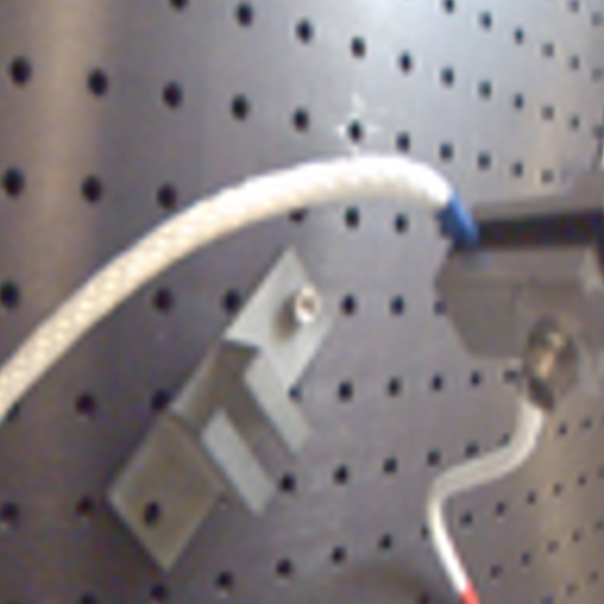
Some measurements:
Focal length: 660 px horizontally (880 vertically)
### If you measured from the camera, would pixel (493, 28) or the metal bracket seen at (229, 437) be closer? Not visible? Then just say 'N/A'.
the metal bracket seen at (229, 437)

### For this image, is pixel (34, 242) less than 4 in away from the camera? Write 1 for yes and 0 for no.
0

### What's the camera's distance to pixel (22, 3)?
roughly 7 in

